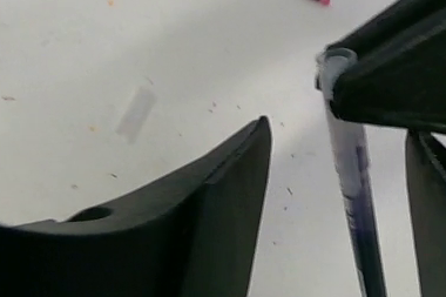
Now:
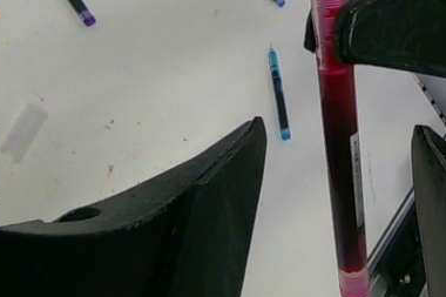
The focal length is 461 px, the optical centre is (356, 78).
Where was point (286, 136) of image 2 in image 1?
hidden
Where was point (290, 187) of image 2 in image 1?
[385, 175]
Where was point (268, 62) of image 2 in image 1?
hidden
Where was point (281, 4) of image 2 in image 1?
out of view
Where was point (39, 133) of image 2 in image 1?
[149, 115]
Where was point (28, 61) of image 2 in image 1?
[139, 46]
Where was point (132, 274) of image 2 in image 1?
on the gripper
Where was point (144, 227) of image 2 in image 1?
on the gripper
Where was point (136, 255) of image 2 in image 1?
on the gripper
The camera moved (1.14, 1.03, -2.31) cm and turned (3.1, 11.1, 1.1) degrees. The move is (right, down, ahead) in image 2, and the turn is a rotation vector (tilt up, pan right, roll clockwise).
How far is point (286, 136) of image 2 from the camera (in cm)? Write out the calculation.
Same point in image 1: hidden, so can't triangulate
Depth ~ 52.6 cm
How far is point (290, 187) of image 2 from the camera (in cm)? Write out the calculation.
Same point in image 1: (385, 175)
Lens distortion: small
With the camera's turn undone = (385, 175) rotated by (-3.1, -11.1, -1.1) degrees = (297, 202)
Shift in y = 202 - 187 = 15 px
Pixels from centre = 202 - 78 = 124 px
Depth = (focal length * move down - pixels from centre * move ahead) / shift = (461 * 1.03 - 124 * (-2.31)) / 15 = (474.83 - (-286.44)) / 15 = 761.27 / 15 = 50.8 cm
